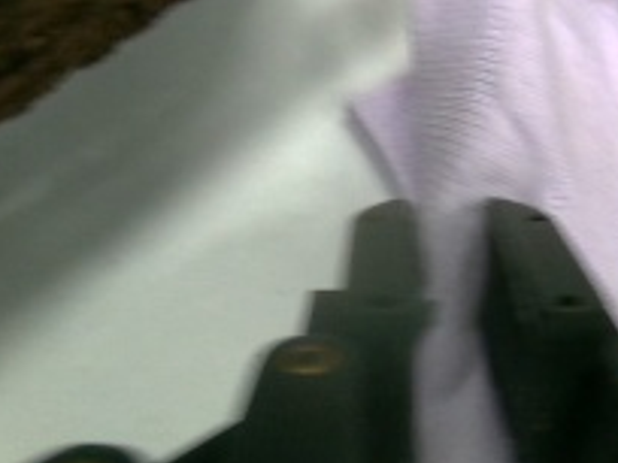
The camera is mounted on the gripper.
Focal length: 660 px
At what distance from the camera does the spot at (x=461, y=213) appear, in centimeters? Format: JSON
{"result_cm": 9.5}
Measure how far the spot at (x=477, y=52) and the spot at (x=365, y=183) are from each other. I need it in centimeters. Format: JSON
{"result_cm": 3.7}
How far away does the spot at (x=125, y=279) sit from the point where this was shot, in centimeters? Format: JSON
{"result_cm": 11.6}
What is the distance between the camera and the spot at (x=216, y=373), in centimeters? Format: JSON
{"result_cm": 11.2}
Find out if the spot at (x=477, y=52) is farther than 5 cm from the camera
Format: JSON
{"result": true}
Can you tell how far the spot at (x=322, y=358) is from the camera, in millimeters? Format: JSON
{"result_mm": 68}
